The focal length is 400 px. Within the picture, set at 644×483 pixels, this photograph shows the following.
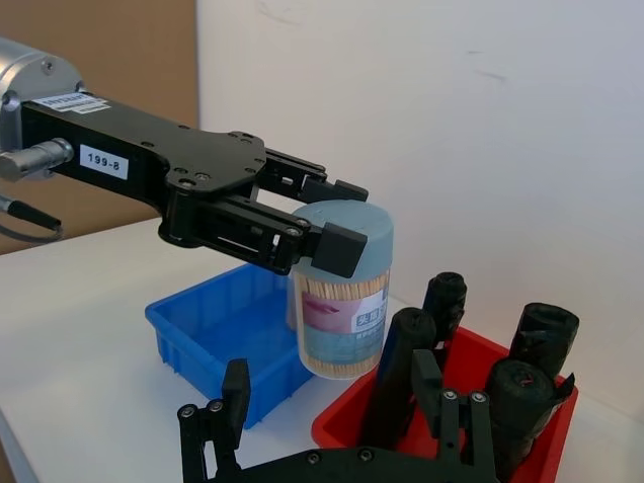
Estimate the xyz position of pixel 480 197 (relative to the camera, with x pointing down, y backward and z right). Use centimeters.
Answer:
(-5.7, -51.8, 20.6)

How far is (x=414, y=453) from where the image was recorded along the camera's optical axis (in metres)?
0.406

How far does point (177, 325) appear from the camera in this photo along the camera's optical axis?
487 millimetres

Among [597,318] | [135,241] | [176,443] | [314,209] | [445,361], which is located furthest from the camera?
[135,241]

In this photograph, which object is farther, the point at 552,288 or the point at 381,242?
the point at 552,288

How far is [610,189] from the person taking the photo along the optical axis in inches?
16.76

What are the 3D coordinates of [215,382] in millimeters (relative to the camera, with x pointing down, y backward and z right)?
(144, -405, -109)

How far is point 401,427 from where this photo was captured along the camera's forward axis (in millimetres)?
368

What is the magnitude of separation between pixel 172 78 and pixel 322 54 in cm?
33.5

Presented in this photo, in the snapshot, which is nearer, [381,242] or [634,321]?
[381,242]

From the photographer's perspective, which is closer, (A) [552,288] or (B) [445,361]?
(B) [445,361]

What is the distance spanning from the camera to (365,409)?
38.1 cm

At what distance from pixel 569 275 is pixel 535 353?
0.562ft

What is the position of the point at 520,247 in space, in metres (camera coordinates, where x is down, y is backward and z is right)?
(0.008, -0.503, 0.252)

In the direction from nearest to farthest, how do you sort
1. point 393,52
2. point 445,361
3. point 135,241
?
point 445,361, point 393,52, point 135,241

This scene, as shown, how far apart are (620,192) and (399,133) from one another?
273mm

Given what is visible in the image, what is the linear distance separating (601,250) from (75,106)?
50.9cm

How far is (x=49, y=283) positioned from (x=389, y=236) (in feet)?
2.014

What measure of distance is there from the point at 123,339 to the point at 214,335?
0.372ft

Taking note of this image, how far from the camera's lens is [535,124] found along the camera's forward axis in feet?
1.493

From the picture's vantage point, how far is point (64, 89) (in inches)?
7.06

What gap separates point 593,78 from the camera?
409 millimetres

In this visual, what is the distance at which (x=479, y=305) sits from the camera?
56.3 centimetres
